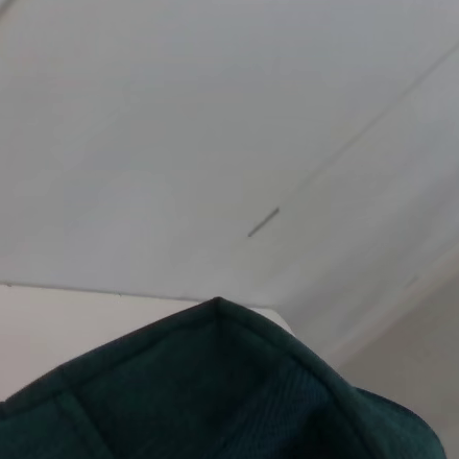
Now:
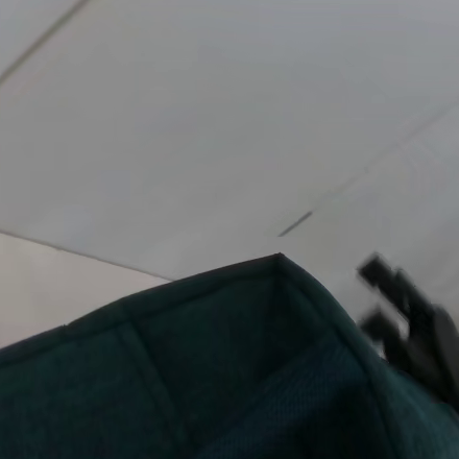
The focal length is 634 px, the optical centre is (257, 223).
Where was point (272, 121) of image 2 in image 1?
[221, 128]
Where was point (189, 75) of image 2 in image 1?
[119, 94]
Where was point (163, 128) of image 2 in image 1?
[100, 151]
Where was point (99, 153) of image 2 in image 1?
[33, 185]
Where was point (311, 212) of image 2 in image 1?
[278, 209]
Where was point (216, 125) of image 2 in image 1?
[159, 140]
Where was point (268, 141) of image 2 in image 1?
[220, 148]
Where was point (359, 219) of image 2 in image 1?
[330, 209]
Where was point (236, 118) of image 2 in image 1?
[180, 130]
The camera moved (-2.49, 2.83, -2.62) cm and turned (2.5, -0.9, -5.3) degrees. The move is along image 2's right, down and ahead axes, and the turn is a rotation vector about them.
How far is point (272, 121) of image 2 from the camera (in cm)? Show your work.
Same point in image 1: (221, 128)
Lens distortion: small
Without the rotation = (221, 128) rotated by (-2.5, 0.9, 5.3) degrees = (239, 154)
Parallax in x = 239 − 272 = -33 px
Pixels from centre = 239 − 257 = -18 px
Depth = (focal length × move right − pixels from centre × move ahead) / parallax = (634 × (-2.49) − (-18) × (-2.62)) / (-33) = (-1578.66 − 47.16) / (-33) = -1625.82 / (-33) = 49.3 cm
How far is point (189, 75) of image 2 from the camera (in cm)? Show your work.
Same point in image 1: (119, 94)
Lens distortion: small
Without the rotation = (119, 94) rotated by (-2.5, 0.9, 5.3) degrees = (142, 111)
Parallax in x = 142 − 189 = -47 px
Pixels from centre = 142 − 257 = -115 px
Depth = (focal length × move right − pixels from centre × move ahead) / parallax = (634 × (-2.49) − (-115) × (-2.62)) / (-47) = (-1578.66 − 301.3) / (-47) = -1879.96 / (-47) = 40.0 cm
